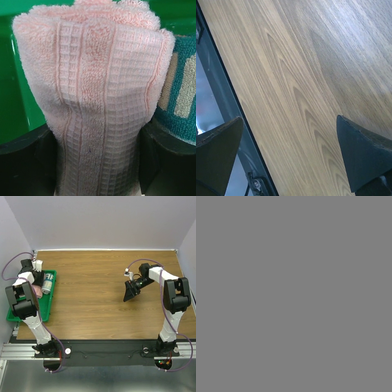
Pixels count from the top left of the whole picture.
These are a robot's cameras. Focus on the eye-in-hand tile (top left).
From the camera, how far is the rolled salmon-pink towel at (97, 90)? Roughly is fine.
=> 8 cm
